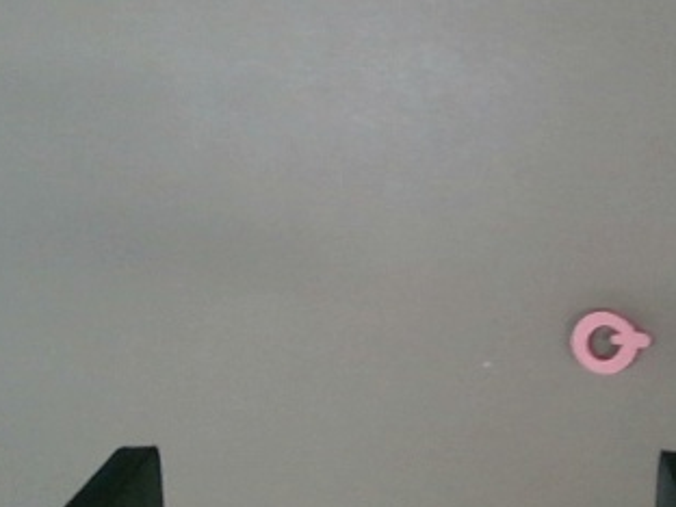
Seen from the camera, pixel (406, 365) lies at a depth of 18.6 inches.
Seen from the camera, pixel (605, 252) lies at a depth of 16.7 inches.
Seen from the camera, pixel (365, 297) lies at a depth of 18.7 inches.
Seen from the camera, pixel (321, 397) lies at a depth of 19.5 inches.
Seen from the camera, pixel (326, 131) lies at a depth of 18.4 inches.
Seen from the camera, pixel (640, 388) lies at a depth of 16.8 inches.
